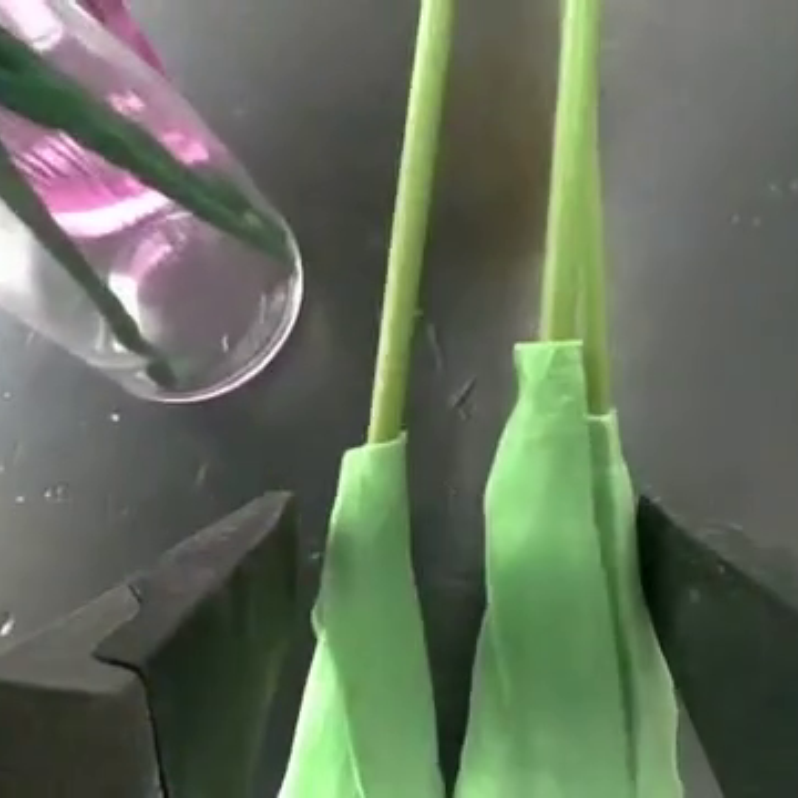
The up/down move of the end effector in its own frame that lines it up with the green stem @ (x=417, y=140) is 56 mm up.
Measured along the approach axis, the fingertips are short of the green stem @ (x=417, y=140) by 105 mm.
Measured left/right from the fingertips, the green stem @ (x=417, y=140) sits 9 mm left.
